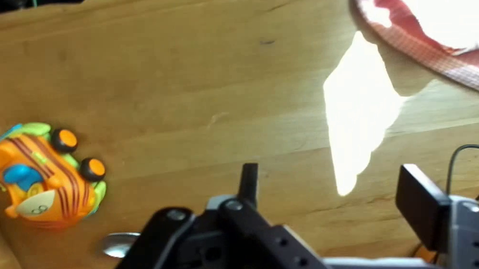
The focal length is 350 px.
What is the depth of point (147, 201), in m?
0.432
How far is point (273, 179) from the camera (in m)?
0.421
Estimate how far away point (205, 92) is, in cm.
38.2
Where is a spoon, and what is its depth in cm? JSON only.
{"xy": [118, 241], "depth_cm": 43.7}
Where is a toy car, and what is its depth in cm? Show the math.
Position in the image: (54, 185)
Endpoints: (2, 136), (83, 217)
Span in the image = √((83 − 2)² + (217 − 136)²) = 115 px
Actual span ≈ 11.6 cm
Depth = focal length × actual span ÷ span in the image = 350 × 11.6 ÷ 115 = 35.3 cm
